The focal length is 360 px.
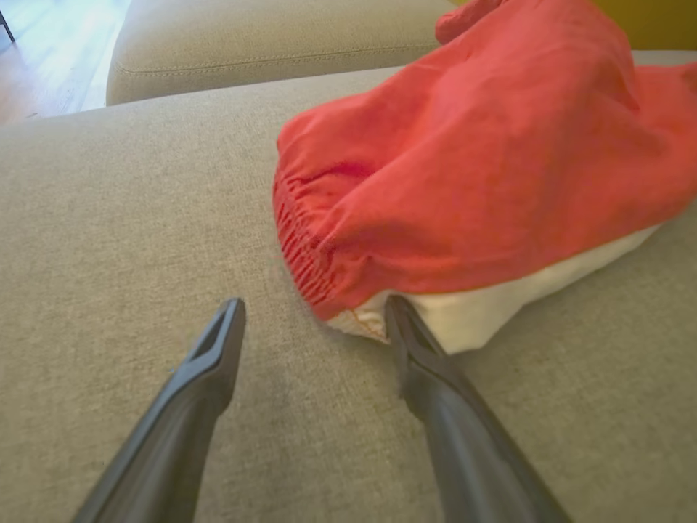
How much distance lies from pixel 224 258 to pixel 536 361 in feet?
0.366

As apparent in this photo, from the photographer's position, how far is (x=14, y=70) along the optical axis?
1111mm

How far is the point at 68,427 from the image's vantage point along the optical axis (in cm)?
9.0

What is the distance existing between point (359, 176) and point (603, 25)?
0.135m

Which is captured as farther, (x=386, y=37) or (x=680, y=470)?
(x=386, y=37)

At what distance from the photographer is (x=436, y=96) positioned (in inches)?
5.55

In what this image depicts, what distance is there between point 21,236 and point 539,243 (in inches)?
7.80

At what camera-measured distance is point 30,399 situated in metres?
0.094

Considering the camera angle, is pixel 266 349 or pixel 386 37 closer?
pixel 266 349

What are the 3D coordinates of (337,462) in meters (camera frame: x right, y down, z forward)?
(-0.003, 0.052, 0.093)

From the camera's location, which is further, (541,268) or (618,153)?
(618,153)

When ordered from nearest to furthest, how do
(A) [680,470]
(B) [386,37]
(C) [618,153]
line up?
1. (A) [680,470]
2. (C) [618,153]
3. (B) [386,37]

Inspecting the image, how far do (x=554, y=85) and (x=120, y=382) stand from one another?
16.5 cm

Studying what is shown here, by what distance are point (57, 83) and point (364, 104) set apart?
1452 millimetres

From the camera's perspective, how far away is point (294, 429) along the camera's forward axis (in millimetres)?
97

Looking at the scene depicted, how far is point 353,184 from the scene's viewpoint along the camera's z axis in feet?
0.396

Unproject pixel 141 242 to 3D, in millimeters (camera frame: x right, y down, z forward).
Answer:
(-84, -8, 136)

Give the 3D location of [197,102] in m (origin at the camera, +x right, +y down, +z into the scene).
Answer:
(-0.103, -0.109, 0.231)

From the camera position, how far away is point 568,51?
0.128 meters

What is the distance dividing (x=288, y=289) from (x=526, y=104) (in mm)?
97

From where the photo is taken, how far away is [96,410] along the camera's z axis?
0.094m

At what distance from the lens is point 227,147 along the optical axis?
188 millimetres

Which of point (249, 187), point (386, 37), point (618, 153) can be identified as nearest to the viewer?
point (618, 153)
